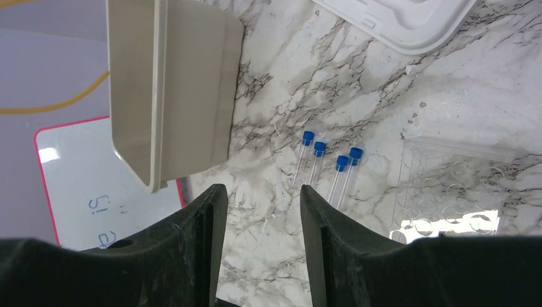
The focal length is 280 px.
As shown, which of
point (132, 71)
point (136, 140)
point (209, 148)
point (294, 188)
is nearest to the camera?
point (294, 188)

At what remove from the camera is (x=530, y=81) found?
0.204 meters

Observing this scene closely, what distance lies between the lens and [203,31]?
0.367 metres

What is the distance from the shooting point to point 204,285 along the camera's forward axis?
101mm

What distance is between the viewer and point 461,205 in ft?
0.806

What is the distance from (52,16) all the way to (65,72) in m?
0.140

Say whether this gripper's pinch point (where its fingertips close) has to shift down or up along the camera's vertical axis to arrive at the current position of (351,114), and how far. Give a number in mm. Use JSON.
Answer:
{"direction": "up", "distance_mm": 65}

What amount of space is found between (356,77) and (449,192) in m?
0.148

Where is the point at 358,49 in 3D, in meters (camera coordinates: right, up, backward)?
(0.093, 0.114, -0.298)

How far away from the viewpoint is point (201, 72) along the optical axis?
0.388m

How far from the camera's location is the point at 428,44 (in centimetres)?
23.9

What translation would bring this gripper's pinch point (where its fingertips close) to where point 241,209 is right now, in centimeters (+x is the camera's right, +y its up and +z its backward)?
(-5.1, -7.8, -34.6)

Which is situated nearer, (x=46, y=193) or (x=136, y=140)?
(x=136, y=140)

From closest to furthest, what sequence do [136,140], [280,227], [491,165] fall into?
1. [491,165]
2. [280,227]
3. [136,140]

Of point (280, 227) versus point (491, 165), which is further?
point (280, 227)

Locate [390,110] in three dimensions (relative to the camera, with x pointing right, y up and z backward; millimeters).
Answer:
(120, 45, -282)

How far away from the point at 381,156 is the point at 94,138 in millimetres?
597

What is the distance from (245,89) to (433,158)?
0.951 feet

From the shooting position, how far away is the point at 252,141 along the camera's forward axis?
448 mm

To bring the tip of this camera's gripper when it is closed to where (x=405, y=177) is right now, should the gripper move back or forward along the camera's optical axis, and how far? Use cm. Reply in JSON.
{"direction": "forward", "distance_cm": 13.0}

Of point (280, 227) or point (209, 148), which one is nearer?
point (280, 227)

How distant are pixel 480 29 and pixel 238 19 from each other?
30.5 centimetres

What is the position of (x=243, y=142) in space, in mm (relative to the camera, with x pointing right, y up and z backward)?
(-49, 22, -465)

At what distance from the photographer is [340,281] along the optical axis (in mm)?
62

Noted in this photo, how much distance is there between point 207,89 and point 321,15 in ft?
0.614

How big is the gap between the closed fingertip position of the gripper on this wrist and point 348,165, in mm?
197

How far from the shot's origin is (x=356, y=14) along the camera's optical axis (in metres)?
0.282
